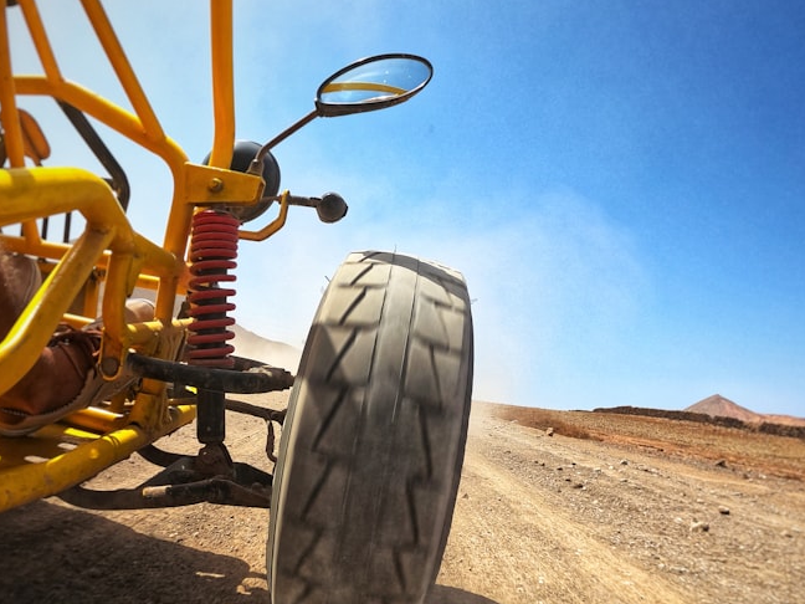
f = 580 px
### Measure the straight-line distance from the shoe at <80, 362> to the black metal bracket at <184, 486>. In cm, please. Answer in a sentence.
Measured point to point, the shoe at <80, 362> and the black metal bracket at <184, 486> are 21.0 cm apart.

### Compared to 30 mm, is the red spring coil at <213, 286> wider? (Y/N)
Y

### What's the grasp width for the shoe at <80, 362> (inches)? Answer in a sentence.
The physical width of the shoe at <80, 362> comes out to 3.7 in.

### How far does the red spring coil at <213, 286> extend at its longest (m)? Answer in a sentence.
The real-world length of the red spring coil at <213, 286> comes to approximately 0.211 m.

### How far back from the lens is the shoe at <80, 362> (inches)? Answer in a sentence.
From the lens, the shoe at <80, 362> is about 27.3 in away.

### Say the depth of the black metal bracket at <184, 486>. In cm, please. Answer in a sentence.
The depth of the black metal bracket at <184, 486> is 64.2 cm.

